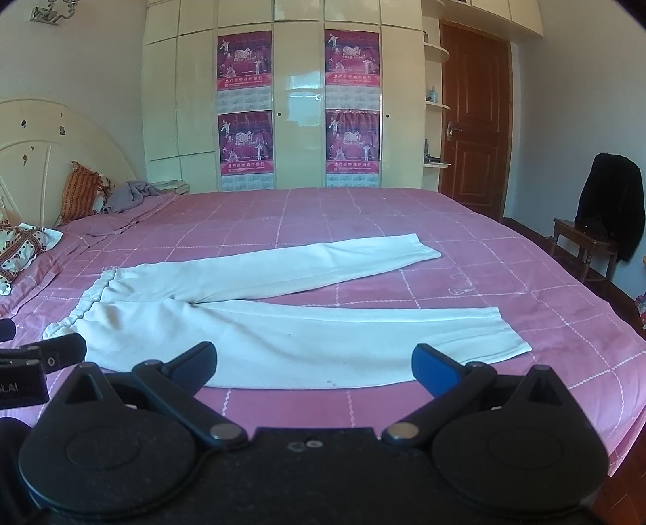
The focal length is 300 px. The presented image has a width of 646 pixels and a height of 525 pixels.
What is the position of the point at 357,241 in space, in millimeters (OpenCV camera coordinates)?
(105, -92, 801)

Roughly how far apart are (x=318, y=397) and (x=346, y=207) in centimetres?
91.1

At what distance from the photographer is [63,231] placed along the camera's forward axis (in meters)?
0.860

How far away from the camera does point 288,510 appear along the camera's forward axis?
0.122 feet

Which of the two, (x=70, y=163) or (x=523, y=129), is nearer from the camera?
(x=70, y=163)

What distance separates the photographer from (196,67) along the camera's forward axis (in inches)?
64.00

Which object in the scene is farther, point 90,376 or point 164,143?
point 164,143

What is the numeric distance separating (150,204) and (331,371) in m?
1.337

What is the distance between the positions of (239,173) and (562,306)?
6.673ft

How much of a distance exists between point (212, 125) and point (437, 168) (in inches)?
72.93

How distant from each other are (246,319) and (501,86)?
318.6 cm

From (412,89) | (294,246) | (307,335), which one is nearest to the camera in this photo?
(307,335)

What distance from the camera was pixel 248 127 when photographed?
6.145 feet

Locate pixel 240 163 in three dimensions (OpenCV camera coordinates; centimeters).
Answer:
(-54.8, -79.5, 198.1)

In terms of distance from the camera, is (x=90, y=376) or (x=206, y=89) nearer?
(x=90, y=376)

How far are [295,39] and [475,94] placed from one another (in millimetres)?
1743

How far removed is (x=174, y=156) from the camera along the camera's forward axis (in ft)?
6.266

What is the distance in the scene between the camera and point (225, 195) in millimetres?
1444

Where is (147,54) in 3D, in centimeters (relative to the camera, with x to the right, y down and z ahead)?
(-126.8, -164.8, 151.0)

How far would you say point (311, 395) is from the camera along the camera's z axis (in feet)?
1.144

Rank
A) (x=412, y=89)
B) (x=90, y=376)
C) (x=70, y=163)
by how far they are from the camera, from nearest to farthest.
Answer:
(x=90, y=376)
(x=70, y=163)
(x=412, y=89)

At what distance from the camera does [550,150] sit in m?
1.904

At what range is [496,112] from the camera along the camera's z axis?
7.374 ft
